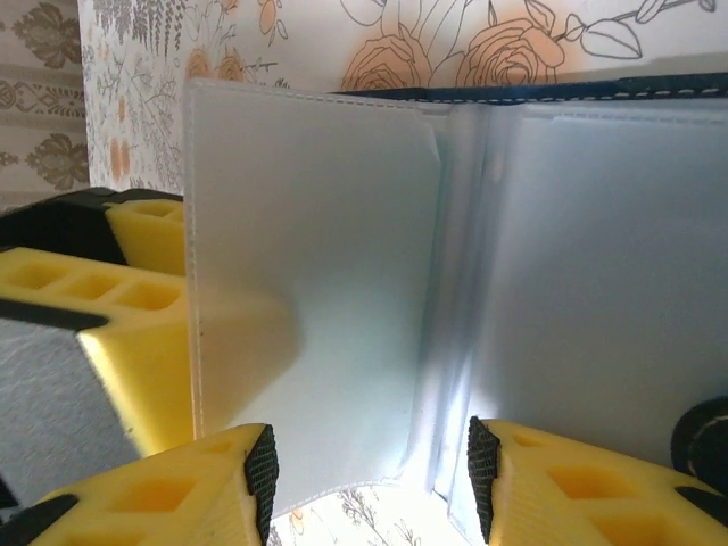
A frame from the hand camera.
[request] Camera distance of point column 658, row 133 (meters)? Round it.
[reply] 0.07 m
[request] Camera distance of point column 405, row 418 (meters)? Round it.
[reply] 0.12 m
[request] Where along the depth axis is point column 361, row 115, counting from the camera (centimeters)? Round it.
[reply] 8 cm
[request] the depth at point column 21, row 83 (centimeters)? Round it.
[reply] 50 cm
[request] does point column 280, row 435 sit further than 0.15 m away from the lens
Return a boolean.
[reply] False
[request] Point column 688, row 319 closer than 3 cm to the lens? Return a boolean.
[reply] False
